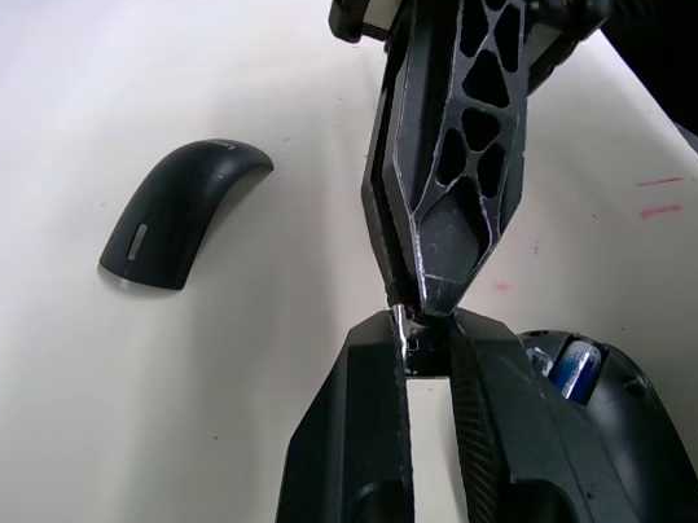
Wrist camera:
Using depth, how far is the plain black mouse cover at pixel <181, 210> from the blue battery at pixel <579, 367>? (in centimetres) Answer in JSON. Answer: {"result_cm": 20.2}
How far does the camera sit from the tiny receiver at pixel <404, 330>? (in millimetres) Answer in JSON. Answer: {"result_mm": 91}
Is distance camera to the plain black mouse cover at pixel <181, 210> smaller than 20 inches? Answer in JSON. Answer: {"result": true}
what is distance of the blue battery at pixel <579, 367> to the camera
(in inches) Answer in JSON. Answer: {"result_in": 6.8}
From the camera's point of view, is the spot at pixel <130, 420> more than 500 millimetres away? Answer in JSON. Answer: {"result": false}
